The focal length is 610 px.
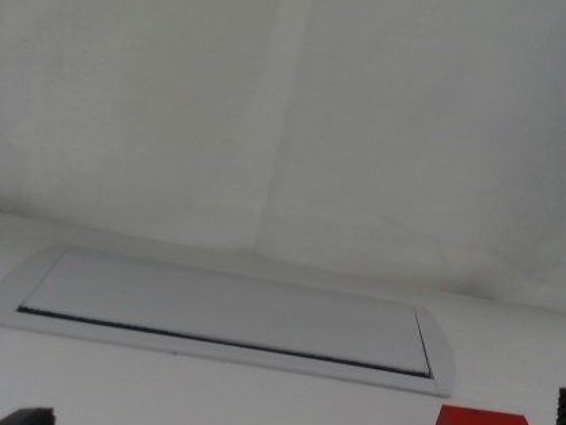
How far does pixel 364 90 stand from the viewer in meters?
0.48

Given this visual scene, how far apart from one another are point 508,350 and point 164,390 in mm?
261

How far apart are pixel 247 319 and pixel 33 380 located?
14.2cm

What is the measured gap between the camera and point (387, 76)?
473mm

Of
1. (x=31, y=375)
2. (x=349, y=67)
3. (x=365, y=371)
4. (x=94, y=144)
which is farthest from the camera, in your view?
(x=94, y=144)

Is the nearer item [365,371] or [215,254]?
[365,371]

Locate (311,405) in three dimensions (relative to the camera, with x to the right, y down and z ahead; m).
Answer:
(0.017, 0.117, 0.373)

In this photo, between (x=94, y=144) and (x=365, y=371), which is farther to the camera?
(x=94, y=144)

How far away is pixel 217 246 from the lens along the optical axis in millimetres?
554

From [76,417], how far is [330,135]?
27.9 centimetres

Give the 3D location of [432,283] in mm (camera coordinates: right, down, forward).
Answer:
(138, 65, 559)

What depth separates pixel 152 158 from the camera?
0.52 metres

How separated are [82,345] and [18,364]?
0.04m

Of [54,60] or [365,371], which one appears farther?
[54,60]

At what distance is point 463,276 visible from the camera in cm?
55.6

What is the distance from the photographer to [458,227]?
1.748 ft

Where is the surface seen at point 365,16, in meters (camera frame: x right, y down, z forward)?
(0.061, -0.144, 0.451)

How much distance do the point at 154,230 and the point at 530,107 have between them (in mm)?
332

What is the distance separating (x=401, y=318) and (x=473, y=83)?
0.633ft

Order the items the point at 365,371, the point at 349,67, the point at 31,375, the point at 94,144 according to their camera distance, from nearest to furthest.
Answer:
1. the point at 31,375
2. the point at 365,371
3. the point at 349,67
4. the point at 94,144

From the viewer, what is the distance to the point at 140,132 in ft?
1.69

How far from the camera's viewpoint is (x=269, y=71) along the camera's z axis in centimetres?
47.7

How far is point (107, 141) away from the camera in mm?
521
